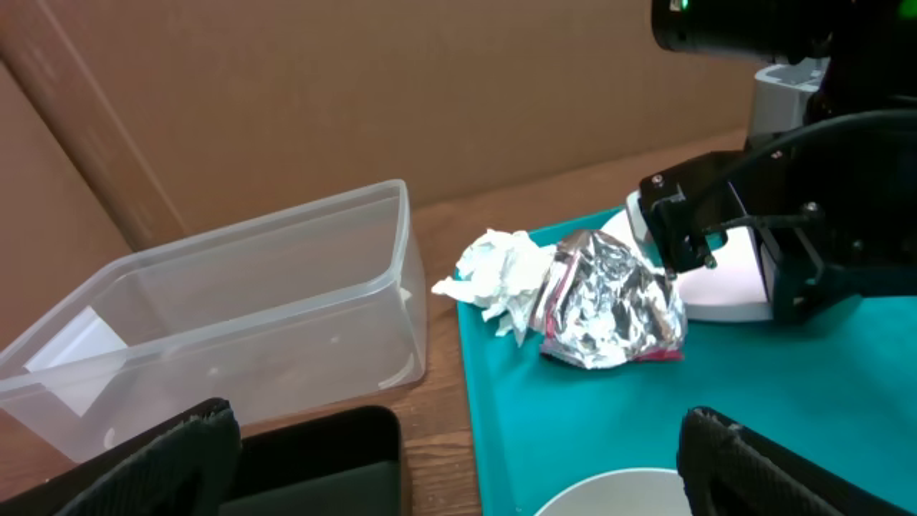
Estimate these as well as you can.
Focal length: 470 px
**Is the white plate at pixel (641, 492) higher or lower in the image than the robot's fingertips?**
lower

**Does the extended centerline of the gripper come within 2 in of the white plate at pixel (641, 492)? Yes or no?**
no

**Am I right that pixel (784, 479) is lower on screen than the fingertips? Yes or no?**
yes

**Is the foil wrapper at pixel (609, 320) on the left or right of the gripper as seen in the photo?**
right

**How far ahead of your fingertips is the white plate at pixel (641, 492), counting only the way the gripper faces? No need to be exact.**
about 0.05 m

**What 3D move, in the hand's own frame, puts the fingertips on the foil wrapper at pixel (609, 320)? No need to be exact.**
right: 0.10 m; down: 0.10 m; forward: 0.18 m

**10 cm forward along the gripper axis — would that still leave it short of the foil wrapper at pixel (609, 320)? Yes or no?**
yes

